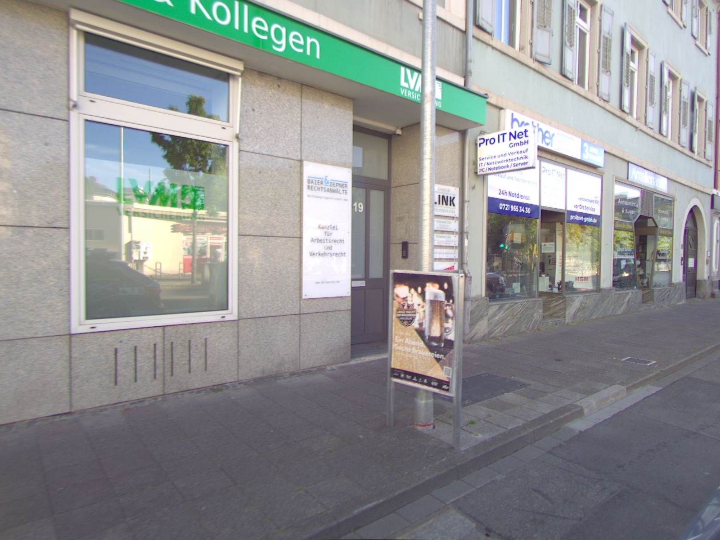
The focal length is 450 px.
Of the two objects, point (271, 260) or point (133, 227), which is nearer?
point (133, 227)

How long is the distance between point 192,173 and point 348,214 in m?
2.58

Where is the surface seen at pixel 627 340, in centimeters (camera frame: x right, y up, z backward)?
(451, -114, -742)

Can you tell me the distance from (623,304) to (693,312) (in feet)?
6.65

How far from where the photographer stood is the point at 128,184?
4085mm

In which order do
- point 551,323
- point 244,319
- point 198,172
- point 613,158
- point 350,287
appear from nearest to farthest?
point 198,172
point 244,319
point 350,287
point 551,323
point 613,158

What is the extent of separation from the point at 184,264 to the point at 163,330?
646 mm

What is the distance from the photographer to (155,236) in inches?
170

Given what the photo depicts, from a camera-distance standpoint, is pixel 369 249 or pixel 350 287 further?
pixel 369 249

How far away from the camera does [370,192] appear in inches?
268

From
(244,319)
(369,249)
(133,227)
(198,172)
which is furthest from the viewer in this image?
(369,249)

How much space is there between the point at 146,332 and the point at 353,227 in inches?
128

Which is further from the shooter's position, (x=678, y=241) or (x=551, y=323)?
(x=678, y=241)

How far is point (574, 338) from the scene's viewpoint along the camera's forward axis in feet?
24.4

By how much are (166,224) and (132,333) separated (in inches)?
40.0

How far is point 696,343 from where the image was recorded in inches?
281

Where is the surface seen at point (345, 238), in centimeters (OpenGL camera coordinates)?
(-18, 38, -564)

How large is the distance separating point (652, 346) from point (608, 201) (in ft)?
15.9

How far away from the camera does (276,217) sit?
504cm

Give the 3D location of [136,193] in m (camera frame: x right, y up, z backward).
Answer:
(-2.06, 0.68, -4.18)

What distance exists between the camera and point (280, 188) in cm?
503

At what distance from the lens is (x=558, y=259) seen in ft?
35.5

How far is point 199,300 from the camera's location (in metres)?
4.56
